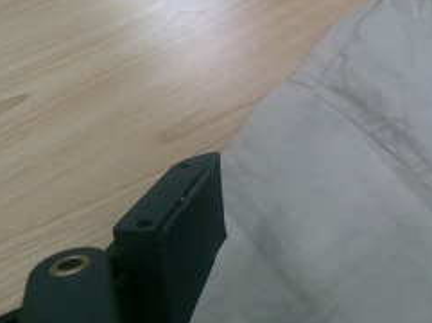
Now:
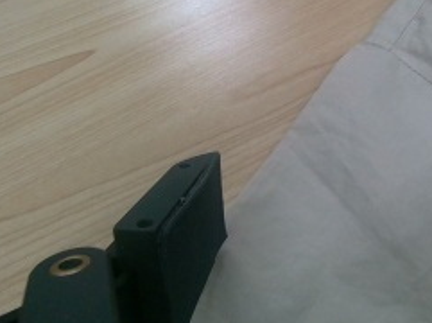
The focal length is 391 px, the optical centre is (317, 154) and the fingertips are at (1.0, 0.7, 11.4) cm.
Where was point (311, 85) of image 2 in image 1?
[236, 125]
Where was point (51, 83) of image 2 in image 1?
out of view
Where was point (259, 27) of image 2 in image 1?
[190, 67]
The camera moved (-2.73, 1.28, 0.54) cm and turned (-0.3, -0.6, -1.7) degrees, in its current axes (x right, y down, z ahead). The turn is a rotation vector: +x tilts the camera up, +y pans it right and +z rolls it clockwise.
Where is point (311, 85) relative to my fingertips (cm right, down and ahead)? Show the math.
Same point in image 1: (236, 125)
Lens distortion: small
With the camera's turn undone = (236, 125) rotated by (0.3, 0.6, 1.7) degrees = (241, 121)
Shift in x = 241 - 311 = -70 px
Pixels from centre = 241 - 317 = -76 px
Depth = (focal length · move right - pixels from centre · move ahead) / shift = (391 · (-2.73) - (-76) · 0.54) / (-70) = (-1067.43 - (-41.04)) / (-70) = -1026.39 / (-70) = 14.7 cm
Right of the camera = (x - centre x) · depth / focal length = (311 - 317) · 14.7 / 391 = -0.2 cm
Down from the camera = (y - centre y) · depth / focal length = (85 - 154) · 14.7 / 391 = -2.6 cm
From the fingertips = (right, down, depth) - fingertips = (-0.2, -2.6, 14.7) - (1.0, 0.7, 11.4) = (-1.2, -3.3, 3.3) cm
Between the fingers? no
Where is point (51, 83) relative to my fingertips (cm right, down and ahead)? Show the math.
Same point in image 1: out of view, so can't triangulate
Estimated depth ≈ 14.7 cm
Right of the camera = (x - centre x) · depth / focal length = (51 - 317) · 14.7 / 391 = -10.0 cm
Down from the camera = (y - centre y) · depth / focal length = (83 - 154) · 14.7 / 391 = -2.7 cm
From the fingertips = (right, down, depth) - fingertips = (-10.0, -2.7, 14.7) - (1.0, 0.7, 11.4) = (-11.0, -3.4, 3.3) cm
Between the fingers? no
